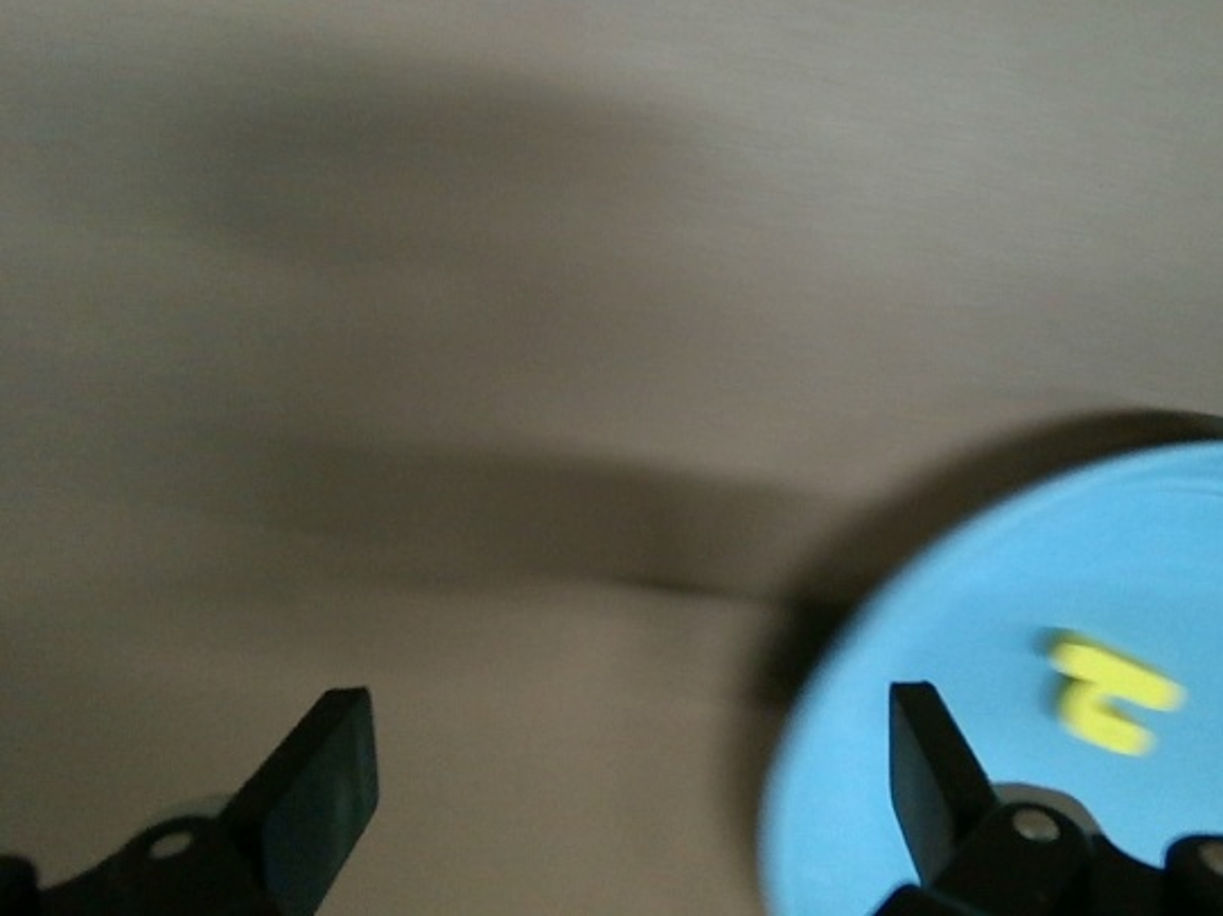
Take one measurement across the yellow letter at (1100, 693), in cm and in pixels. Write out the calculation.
Real size ≈ 2.4 cm
Opposite edges: (1079, 738), (1121, 653)
Size in the image = √((1121 - 1079)² + (738 - 653)²) = 95 px
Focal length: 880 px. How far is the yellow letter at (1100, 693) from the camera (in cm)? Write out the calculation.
Distance = focal length × real size / size in the image = 880 × 2.4 / 95 = 22.2 cm
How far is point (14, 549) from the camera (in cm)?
20.2
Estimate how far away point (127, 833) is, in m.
0.225
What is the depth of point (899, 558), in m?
0.214
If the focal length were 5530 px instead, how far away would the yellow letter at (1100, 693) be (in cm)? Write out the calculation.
Distance = focal length × real size / size in the image = 5530 × 2.4 / 95 = 139.7 cm
